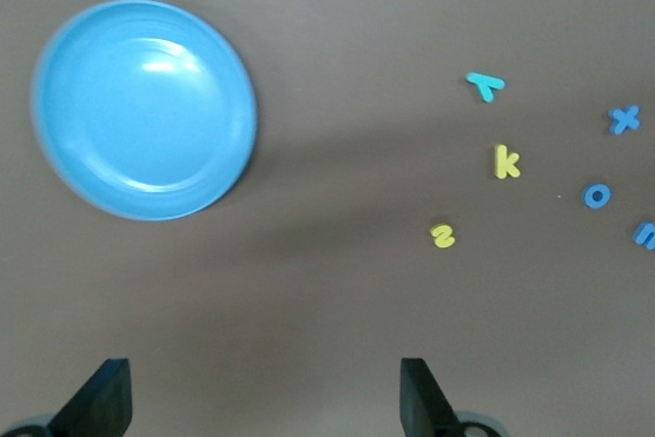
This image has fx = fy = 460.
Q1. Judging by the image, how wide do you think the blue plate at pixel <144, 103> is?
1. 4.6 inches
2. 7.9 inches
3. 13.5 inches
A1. 2. 7.9 inches

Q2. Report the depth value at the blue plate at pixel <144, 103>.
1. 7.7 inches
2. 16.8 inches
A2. 2. 16.8 inches

